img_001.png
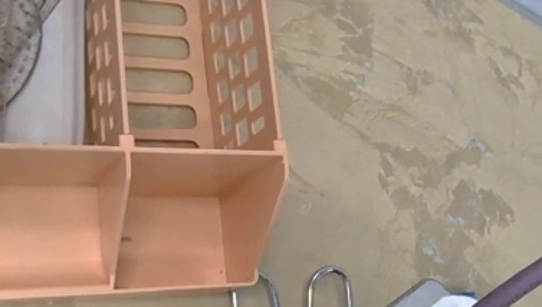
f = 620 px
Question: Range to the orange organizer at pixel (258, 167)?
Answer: 32.9 cm

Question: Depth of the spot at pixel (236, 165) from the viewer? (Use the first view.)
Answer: 32.6 cm

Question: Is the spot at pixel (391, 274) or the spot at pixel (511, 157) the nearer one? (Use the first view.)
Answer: the spot at pixel (391, 274)

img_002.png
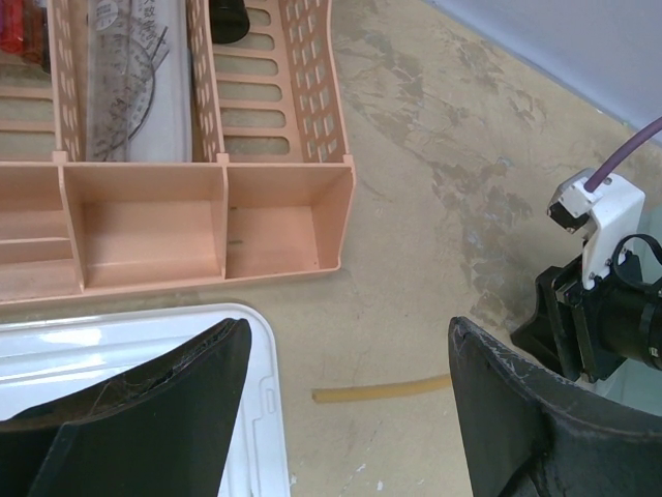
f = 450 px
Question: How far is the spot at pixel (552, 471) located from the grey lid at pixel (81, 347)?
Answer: 29.2 cm

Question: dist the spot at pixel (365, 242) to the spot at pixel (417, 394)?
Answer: 13.7 cm

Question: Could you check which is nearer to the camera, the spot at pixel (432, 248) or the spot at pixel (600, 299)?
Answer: the spot at pixel (600, 299)

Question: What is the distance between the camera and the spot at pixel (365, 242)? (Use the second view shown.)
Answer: 38.4 cm

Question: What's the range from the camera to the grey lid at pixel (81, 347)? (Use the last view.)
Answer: 28.7 cm

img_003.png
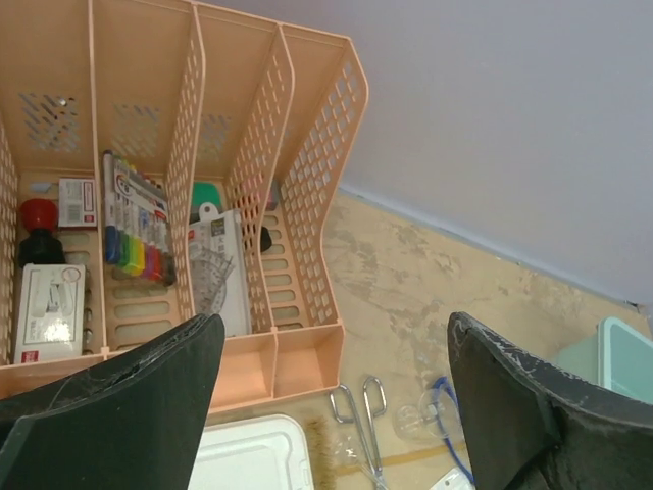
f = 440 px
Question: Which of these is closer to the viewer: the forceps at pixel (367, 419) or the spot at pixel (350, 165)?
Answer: the forceps at pixel (367, 419)

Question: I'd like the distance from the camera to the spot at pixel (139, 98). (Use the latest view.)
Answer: 47.2 cm

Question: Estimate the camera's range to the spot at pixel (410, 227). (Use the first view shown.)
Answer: 45.5 cm

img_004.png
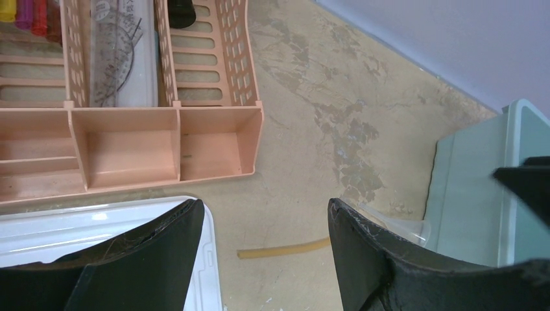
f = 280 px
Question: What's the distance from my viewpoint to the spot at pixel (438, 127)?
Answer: 54.4 cm

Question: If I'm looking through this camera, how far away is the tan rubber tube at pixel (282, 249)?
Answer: 35.7 cm

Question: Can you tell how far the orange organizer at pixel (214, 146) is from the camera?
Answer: 34.3 cm

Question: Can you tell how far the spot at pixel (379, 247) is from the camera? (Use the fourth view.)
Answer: 8.1 cm

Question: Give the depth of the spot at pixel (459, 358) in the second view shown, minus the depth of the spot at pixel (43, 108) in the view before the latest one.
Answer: -33.7 cm

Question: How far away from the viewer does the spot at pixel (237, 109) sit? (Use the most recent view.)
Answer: 27.4 cm

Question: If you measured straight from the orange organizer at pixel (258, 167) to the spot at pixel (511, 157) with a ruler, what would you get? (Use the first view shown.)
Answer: 27.5 cm

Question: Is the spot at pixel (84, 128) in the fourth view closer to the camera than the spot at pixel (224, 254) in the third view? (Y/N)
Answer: Y

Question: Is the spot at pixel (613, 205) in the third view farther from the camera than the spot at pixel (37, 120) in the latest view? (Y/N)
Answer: Y

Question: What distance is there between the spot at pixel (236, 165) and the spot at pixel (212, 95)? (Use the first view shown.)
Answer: 8.7 cm

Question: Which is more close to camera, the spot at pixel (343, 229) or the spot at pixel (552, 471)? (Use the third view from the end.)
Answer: the spot at pixel (552, 471)

